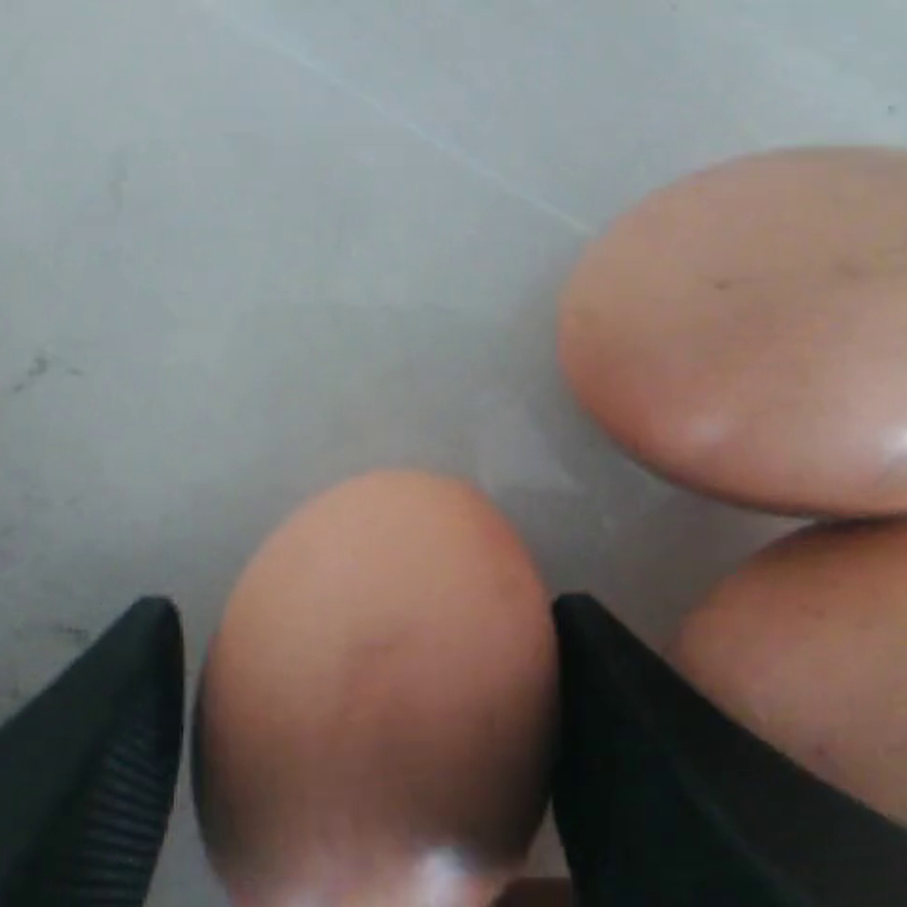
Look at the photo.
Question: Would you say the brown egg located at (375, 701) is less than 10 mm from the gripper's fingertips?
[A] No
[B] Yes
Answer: [A] No

